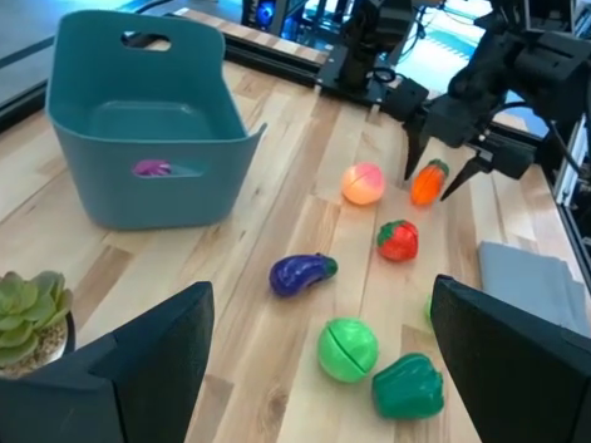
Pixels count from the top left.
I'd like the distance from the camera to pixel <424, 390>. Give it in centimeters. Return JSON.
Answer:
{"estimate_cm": 31.0}
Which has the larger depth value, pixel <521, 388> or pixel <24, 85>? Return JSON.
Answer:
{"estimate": "pixel <24, 85>"}
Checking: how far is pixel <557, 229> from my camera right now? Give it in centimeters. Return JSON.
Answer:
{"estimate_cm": 59.6}
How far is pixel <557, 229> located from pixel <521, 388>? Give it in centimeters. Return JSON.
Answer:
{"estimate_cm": 62.5}
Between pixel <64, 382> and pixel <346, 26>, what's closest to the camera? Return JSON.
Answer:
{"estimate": "pixel <64, 382>"}
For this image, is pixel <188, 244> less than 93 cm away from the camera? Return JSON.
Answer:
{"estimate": true}
